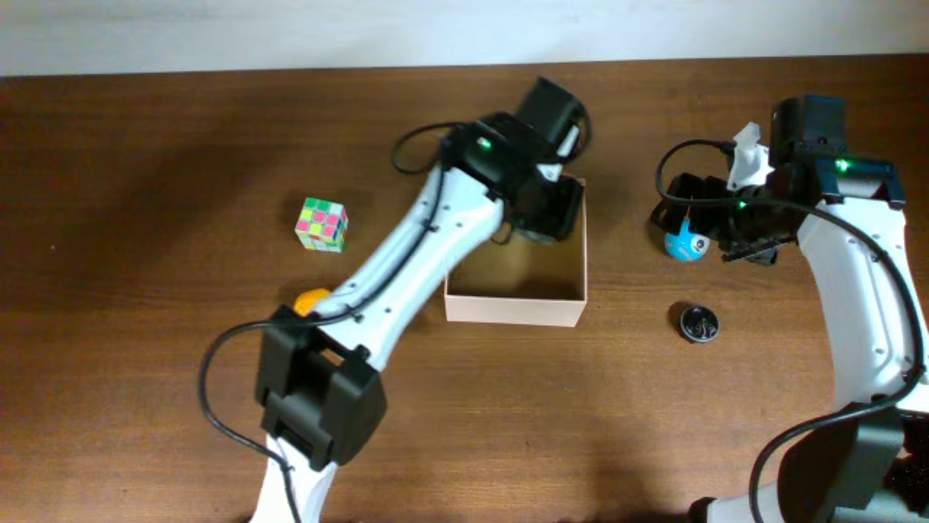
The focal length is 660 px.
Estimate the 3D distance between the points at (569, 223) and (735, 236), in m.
0.174
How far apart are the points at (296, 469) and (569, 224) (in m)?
0.383
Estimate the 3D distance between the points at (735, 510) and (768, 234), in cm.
27.3
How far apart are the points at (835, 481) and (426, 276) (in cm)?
31.3
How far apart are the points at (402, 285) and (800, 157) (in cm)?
36.0
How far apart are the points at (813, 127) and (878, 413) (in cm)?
29.4
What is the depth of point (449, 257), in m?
0.537
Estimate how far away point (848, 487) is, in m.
0.433
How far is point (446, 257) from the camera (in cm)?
53.0
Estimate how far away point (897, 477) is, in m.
0.458
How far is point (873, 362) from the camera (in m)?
0.446
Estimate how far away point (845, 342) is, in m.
0.481
